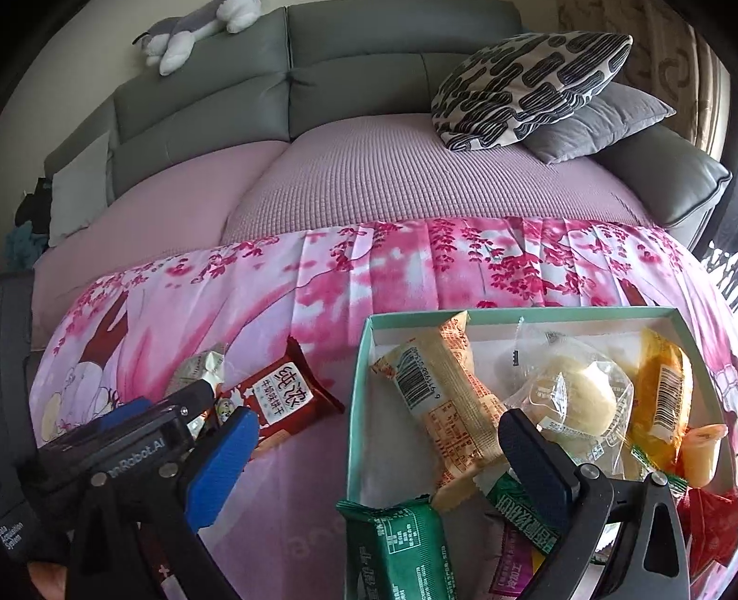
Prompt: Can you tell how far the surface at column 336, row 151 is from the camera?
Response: 454 mm

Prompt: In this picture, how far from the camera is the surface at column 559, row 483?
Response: 53 mm

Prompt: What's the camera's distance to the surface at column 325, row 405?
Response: 153 mm

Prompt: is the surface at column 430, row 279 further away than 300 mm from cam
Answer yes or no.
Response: no

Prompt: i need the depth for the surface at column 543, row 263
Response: 239 mm

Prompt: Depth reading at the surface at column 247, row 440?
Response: 91 mm

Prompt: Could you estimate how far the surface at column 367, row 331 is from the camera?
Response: 173 mm

